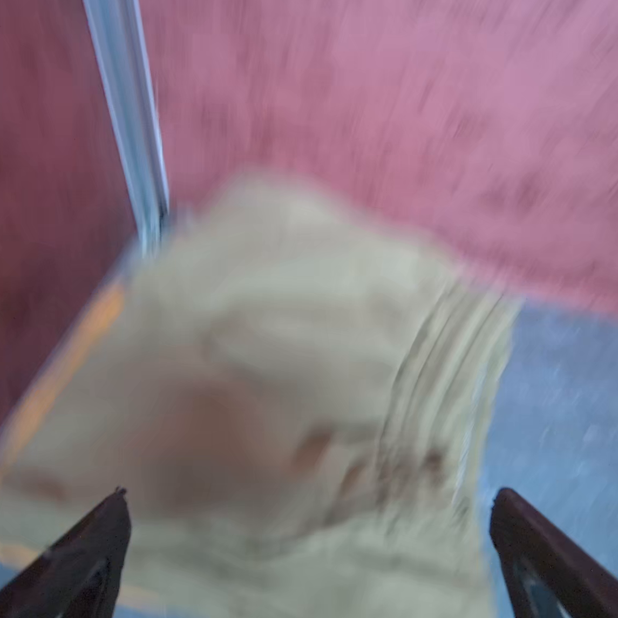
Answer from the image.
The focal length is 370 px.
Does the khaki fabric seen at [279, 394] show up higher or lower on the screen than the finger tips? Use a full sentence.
In the picture, the khaki fabric seen at [279, 394] appears higher than the finger tips.

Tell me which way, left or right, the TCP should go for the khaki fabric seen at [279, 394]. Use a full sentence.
Relative to my fingers, the khaki fabric seen at [279, 394] is on my left.

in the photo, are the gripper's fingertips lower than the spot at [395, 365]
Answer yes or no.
Yes.

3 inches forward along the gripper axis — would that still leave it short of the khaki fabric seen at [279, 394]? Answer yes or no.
yes

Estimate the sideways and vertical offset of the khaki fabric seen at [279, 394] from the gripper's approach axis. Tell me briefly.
You'd move 0.7 inches left and 2.4 inches down.

